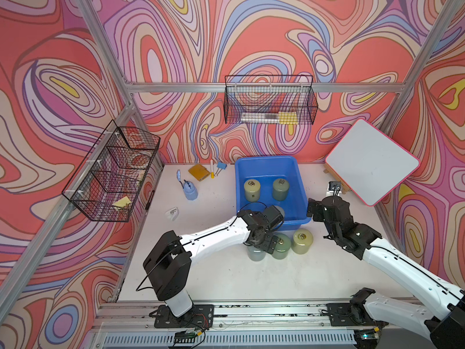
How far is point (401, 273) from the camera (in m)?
0.466
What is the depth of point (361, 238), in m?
0.541
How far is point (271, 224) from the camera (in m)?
0.664
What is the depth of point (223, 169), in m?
1.204
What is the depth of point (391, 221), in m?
1.036
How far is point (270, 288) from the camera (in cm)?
82.0
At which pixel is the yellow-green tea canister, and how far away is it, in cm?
(302, 238), 83.6 cm
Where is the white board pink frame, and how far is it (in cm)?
(371, 164), 114.3 cm
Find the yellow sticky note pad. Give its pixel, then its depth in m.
(200, 172), 1.173 m
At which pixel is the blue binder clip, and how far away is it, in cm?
(221, 165), 120.7 cm
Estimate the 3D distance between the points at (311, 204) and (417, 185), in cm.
48.8
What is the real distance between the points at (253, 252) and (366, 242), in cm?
43.2
